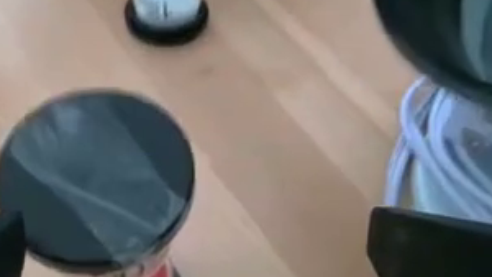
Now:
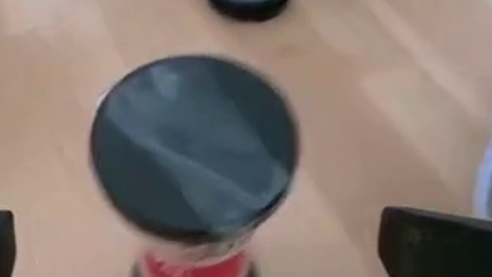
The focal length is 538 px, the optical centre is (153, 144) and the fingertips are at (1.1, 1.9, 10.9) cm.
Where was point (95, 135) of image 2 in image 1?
out of view
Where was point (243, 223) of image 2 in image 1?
[143, 250]
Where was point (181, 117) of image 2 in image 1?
[81, 152]
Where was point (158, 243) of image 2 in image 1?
[67, 275]
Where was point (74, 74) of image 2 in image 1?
out of view
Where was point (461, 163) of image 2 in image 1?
[370, 167]
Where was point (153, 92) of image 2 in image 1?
[55, 130]
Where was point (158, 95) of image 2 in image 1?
[60, 133]
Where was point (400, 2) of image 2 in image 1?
[308, 19]
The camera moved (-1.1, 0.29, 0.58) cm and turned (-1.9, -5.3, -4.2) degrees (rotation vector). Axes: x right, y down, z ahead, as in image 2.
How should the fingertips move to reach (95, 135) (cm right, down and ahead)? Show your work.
Match in image 1: out of view, so can't triangulate
Estimated depth ≈ 12.0 cm
Right of the camera = (x − centre x) × depth / focal length = (95 − 153) × 12.0 / 538 = -1.3 cm
Down from the camera = (y − centre y) × depth / focal length = (135 − 144) × 12.0 / 538 = -0.2 cm
Offset = (right, down, depth) − fingertips = (-1.3, -0.2, 12.0) − (1.1, 1.9, 10.9) = (-2.4, -2.1, 1.1) cm
Would closing now pinch that exact spot? no
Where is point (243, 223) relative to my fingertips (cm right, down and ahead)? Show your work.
Match in image 1: (143, 250)
Lens distortion: small
With the camera's turn undone = (143, 250) rotated by (1.9, 5.3, 4.2) degrees = (186, 233)
Shift in x = 186 − 243 = -57 px
Pixels from centre = 186 − 153 = 33 px
Depth = (focal length × move right − pixels from centre × move ahead) / shift = (538 × (-1.1) − 33 × 0.58) / (-57) = (-591.8 − 19.14) / (-57) = -610.94 / (-57) = 10.7 cm
Right of the camera = (x − centre x) × depth / focal length = (243 − 153) × 10.7 / 538 = 1.8 cm
Down from the camera = (y − centre y) × depth / focal length = (223 − 144) × 10.7 / 538 = 1.6 cm
Offset = (right, down, depth) − fingertips = (1.8, 1.6, 10.7) − (1.1, 1.9, 10.9) = (0.7, -0.3, -0.2) cm
Would closing now pinch that exact spot? yes
